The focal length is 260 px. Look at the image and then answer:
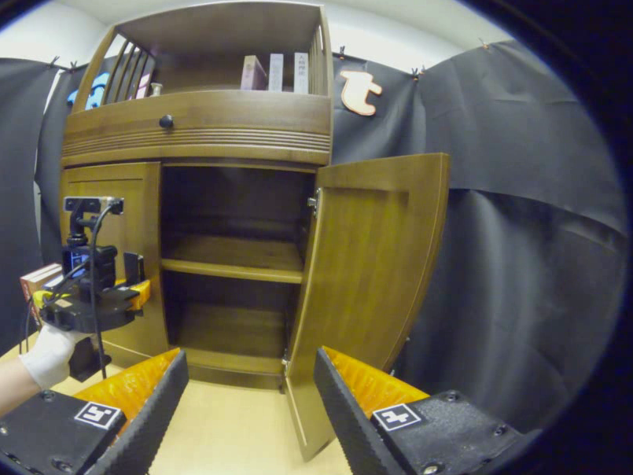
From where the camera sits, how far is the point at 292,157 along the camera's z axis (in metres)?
0.41

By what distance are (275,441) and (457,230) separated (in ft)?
3.03

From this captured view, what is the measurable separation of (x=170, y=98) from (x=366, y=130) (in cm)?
84.5

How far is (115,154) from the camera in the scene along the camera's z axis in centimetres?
34.0

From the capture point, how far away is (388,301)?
19.9cm

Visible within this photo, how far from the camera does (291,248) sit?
0.66 metres

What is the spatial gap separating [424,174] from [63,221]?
64.3 cm

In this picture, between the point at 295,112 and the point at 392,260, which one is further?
the point at 295,112

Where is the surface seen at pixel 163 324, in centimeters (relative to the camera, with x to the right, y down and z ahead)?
(-32.0, 21.3, 43.3)

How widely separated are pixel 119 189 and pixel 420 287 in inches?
19.87

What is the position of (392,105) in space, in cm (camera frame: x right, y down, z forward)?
(40.4, -69.6, 100.2)

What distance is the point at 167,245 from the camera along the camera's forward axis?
53.5 cm

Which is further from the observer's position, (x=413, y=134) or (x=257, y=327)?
(x=413, y=134)

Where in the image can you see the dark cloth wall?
[525,233]

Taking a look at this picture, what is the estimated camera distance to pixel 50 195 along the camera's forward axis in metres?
0.63

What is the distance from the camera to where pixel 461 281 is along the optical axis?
0.79 m

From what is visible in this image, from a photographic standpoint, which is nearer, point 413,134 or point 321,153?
point 321,153

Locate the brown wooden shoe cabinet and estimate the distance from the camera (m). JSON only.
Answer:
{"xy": [234, 136], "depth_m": 0.385}

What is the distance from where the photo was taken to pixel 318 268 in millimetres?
400

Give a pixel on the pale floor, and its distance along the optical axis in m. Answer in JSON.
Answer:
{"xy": [234, 446], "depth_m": 0.326}
